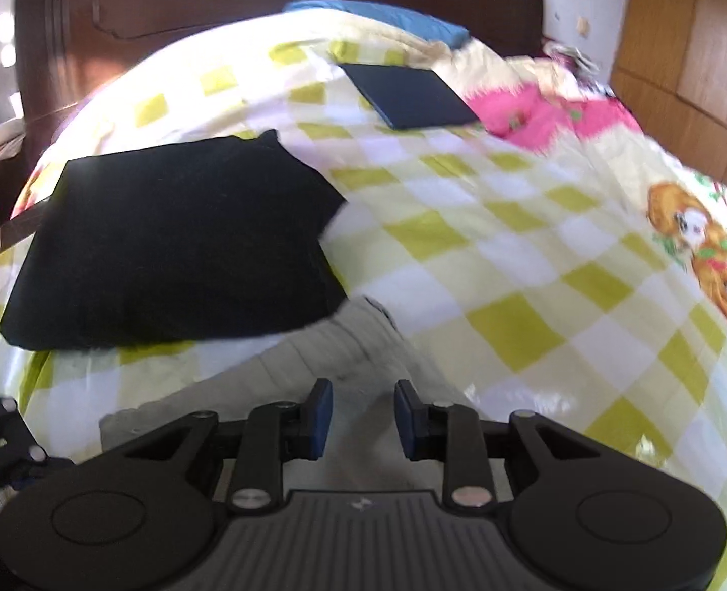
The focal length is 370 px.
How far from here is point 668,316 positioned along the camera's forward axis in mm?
247

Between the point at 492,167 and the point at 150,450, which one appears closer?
the point at 150,450

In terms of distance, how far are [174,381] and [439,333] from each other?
16.6 centimetres

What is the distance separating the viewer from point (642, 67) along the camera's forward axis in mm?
1360

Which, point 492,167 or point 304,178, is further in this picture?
point 492,167

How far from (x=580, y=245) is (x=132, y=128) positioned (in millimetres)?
604

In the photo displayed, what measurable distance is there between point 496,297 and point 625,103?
2236 millimetres

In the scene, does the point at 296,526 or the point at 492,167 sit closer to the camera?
the point at 296,526

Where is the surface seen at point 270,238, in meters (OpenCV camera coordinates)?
(-0.059, -0.036, 0.233)

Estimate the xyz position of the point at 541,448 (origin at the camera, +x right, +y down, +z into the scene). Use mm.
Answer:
(38, 33, 69)

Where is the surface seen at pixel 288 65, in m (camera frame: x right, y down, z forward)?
(-0.112, -0.345, 0.479)

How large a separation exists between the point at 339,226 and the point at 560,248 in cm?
20.6

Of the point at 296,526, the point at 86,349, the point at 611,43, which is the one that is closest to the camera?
the point at 296,526

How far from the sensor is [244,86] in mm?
467

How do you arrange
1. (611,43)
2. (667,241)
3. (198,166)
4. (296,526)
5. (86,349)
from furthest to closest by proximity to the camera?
(611,43) > (667,241) > (198,166) > (86,349) > (296,526)

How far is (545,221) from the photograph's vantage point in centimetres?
35.2

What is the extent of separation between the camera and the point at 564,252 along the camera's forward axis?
31.4cm

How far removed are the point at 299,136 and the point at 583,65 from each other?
1391mm

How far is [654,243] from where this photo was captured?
1.134ft

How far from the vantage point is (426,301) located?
0.825 feet

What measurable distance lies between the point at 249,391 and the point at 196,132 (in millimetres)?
363

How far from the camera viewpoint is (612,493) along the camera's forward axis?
0.159 feet

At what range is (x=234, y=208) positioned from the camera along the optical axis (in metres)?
0.242
